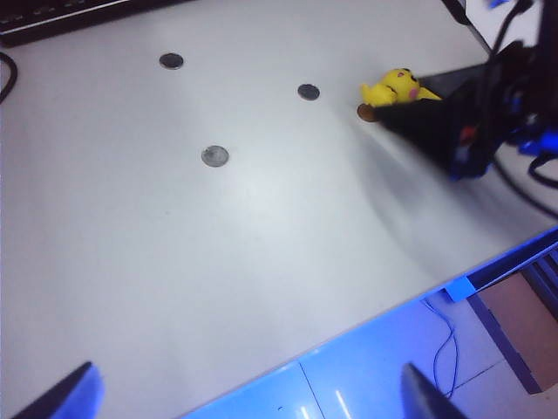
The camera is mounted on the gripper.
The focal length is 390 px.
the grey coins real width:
0.020 m.
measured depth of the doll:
0.318 m.
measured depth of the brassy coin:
0.327 m.
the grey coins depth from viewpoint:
0.282 m.
